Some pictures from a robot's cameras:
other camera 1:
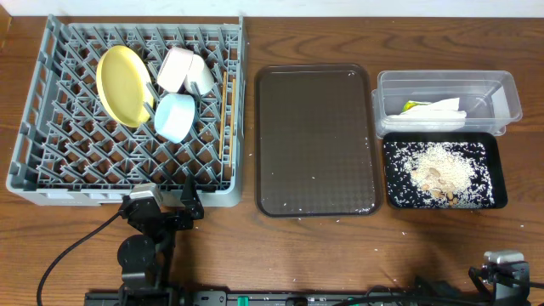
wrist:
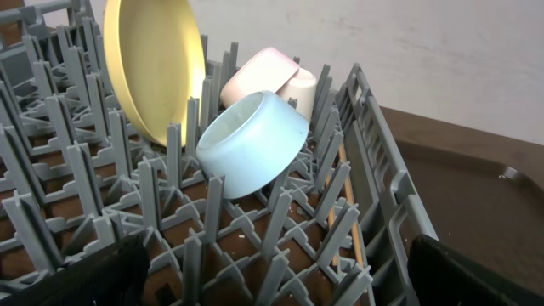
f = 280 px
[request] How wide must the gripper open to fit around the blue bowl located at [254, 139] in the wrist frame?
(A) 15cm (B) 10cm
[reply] B
